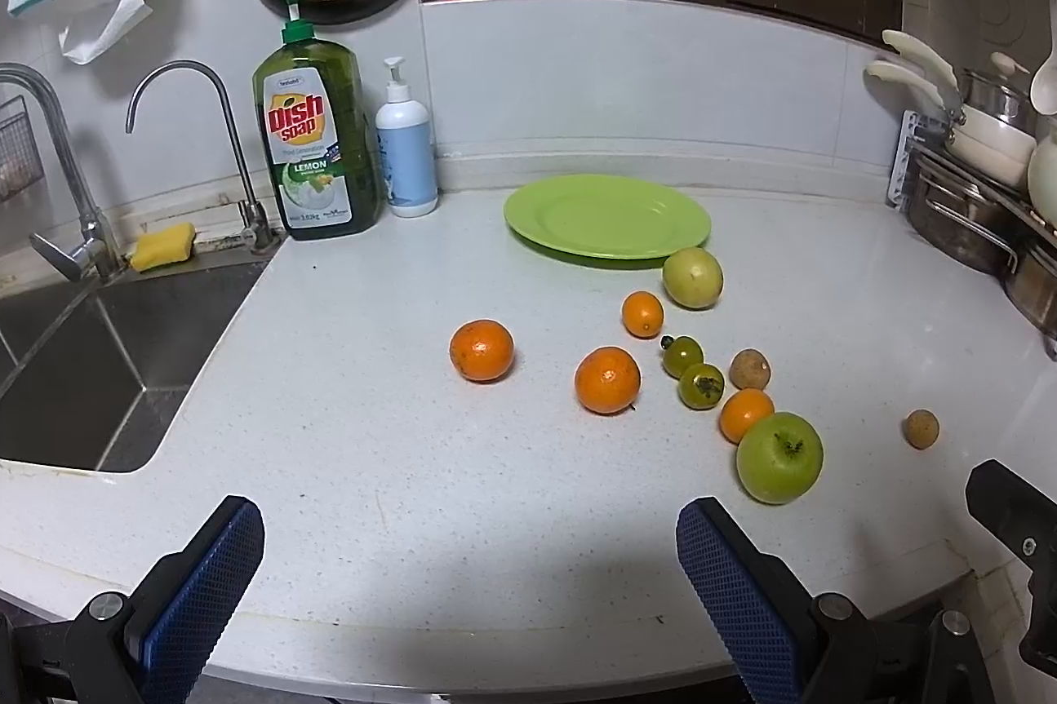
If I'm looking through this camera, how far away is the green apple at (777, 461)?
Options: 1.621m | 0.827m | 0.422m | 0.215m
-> 0.215m
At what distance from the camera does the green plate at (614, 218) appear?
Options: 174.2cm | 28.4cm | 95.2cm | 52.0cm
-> 52.0cm
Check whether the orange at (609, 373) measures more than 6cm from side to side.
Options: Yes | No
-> No
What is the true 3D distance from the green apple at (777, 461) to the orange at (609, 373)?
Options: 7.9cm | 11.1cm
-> 11.1cm
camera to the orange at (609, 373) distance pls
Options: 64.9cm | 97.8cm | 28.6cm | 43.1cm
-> 28.6cm
